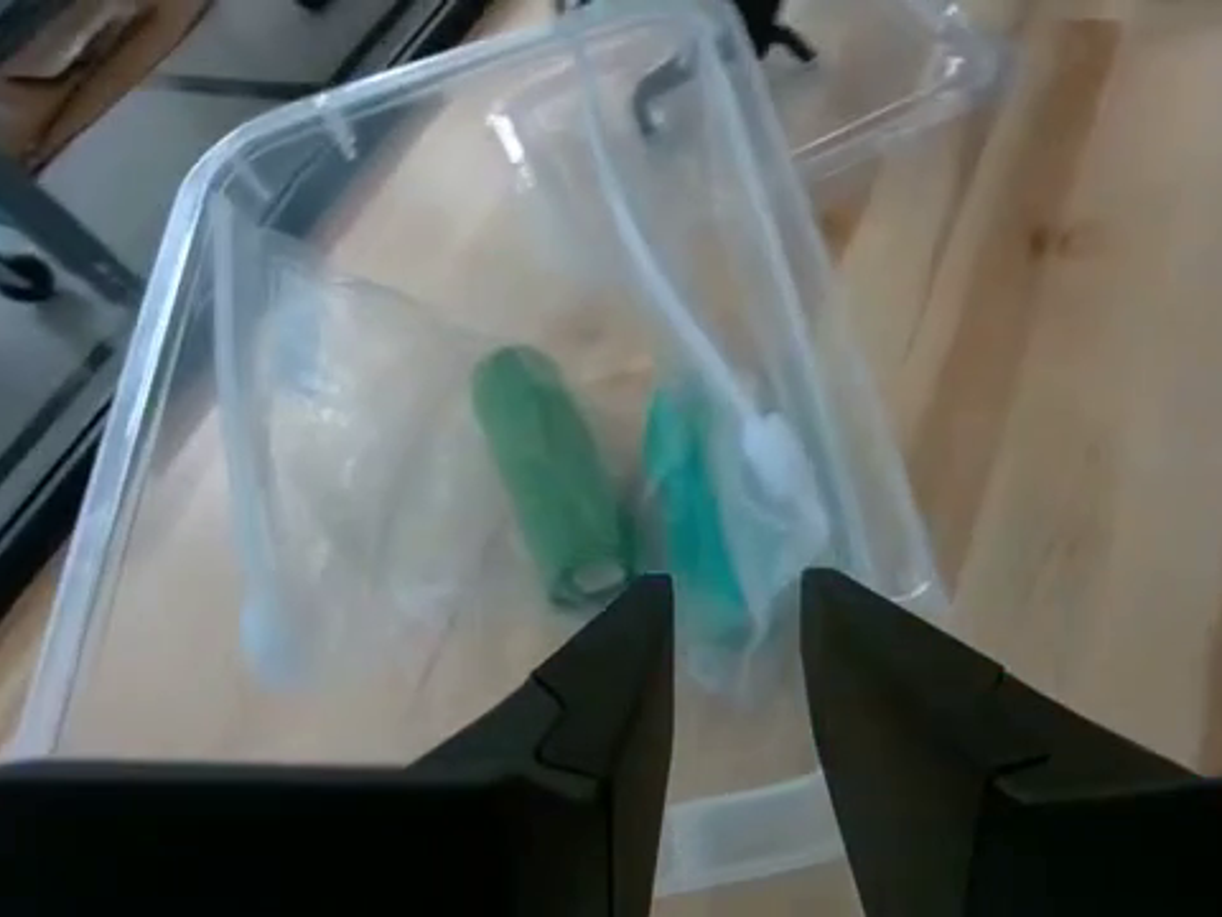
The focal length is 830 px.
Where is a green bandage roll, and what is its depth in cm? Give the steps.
Location: (540, 441)
Opposite edges: (510, 493), (599, 455)
Size in the image = √((599 − 510)² + (493 − 455)²) = 97 px
Physical size ≈ 3.9 cm
Depth = focal length × physical size / size in the image = 830 × 3.9 / 97 = 33.4 cm
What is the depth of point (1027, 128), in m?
0.402
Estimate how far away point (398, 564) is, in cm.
35.9
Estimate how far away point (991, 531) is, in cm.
30.2
